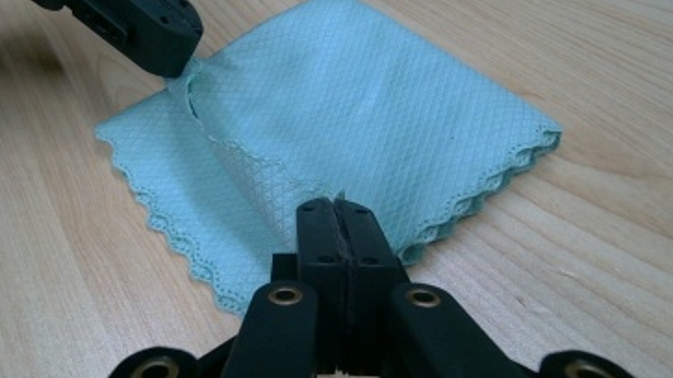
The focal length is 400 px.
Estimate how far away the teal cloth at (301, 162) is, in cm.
14.6
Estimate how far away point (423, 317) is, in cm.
6.4
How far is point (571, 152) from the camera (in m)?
0.140
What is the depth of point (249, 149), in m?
0.142
